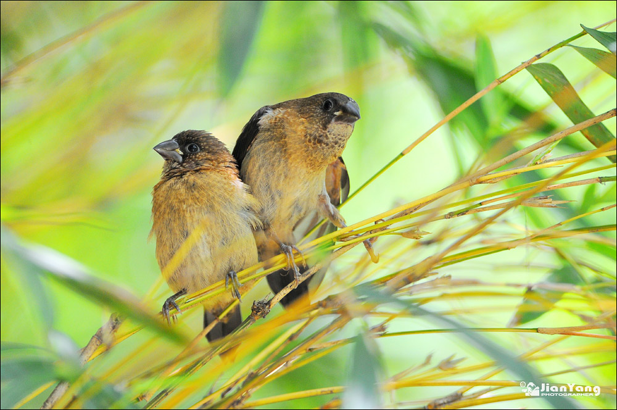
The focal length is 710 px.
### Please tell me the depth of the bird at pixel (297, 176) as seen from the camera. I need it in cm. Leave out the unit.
34.6

